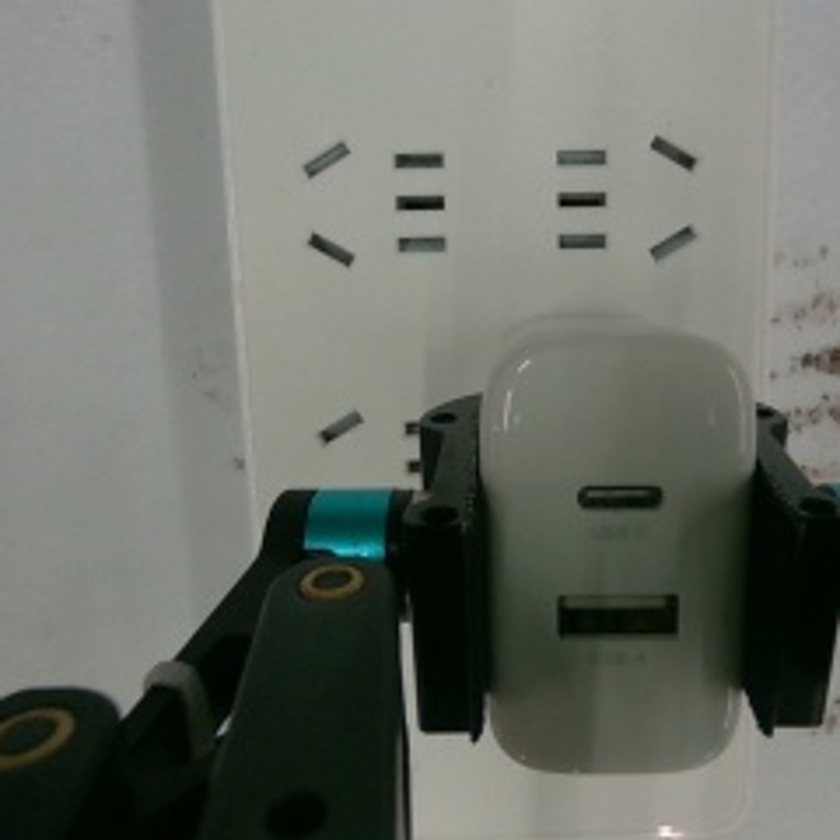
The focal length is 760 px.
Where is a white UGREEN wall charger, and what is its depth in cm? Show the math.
Location: (617, 404)
Opposite edges: (617, 320), (617, 771)
Apparent span = 771 − 320 = 451 px
Physical span ≈ 5.3 cm
Distance = focal length × physical span / apparent span = 760 × 5.3 / 451 = 8.9 cm
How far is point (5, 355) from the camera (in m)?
0.150
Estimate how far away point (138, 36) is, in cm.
14.0
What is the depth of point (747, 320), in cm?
12.2
